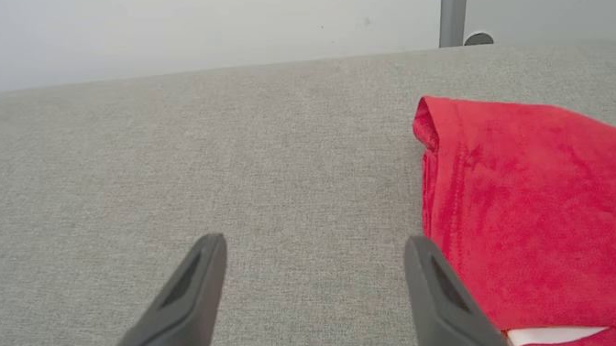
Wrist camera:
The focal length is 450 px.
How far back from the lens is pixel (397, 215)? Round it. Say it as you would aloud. twenty-nine centimetres
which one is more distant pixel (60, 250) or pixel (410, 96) pixel (410, 96)
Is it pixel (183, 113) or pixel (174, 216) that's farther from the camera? pixel (183, 113)
